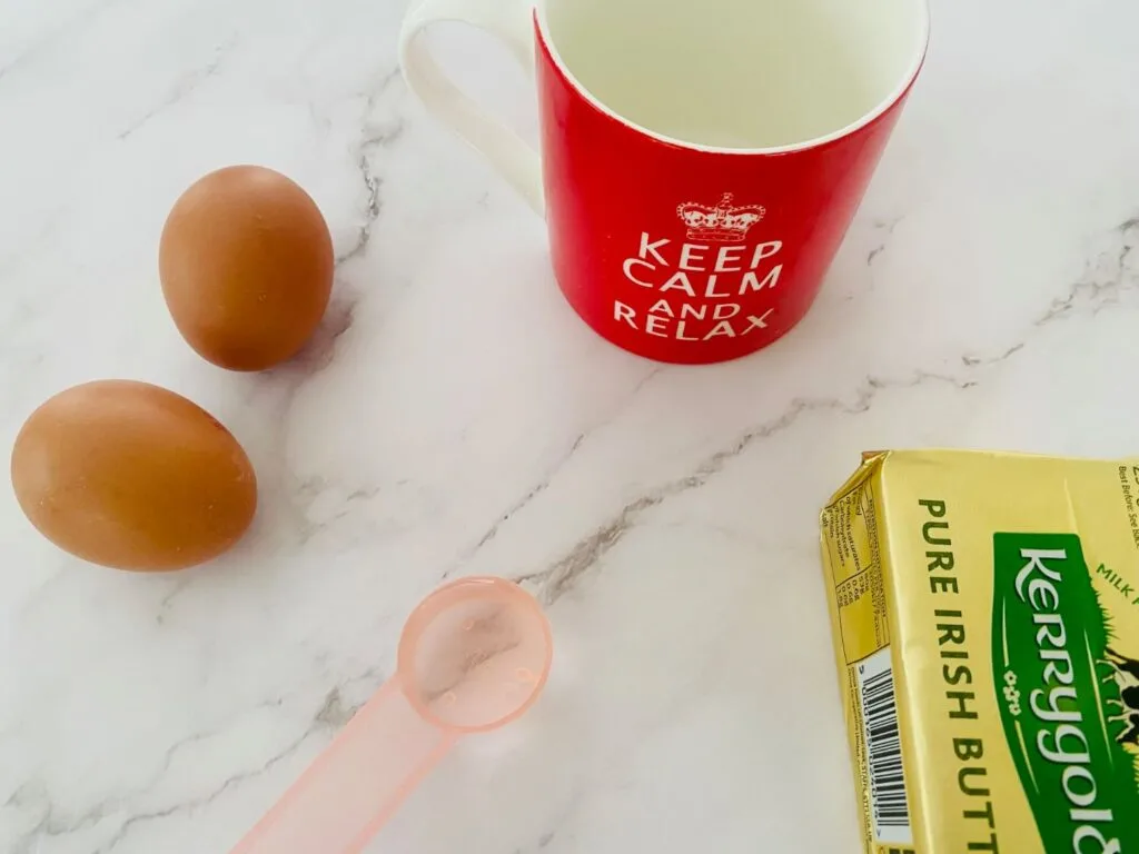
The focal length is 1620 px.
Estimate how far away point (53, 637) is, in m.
0.392
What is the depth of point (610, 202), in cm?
36.7
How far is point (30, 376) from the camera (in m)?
0.422
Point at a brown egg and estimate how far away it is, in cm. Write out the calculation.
Location: (132, 476)
Edge pixels: (16, 446), (255, 508)
Apparent size = √((255 - 16)² + (508 - 446)²) = 247 px
Physical size ≈ 5.7 cm
Distance from the camera = focal length × physical size / apparent size = 1620 × 5.7 / 247 = 37.4 cm
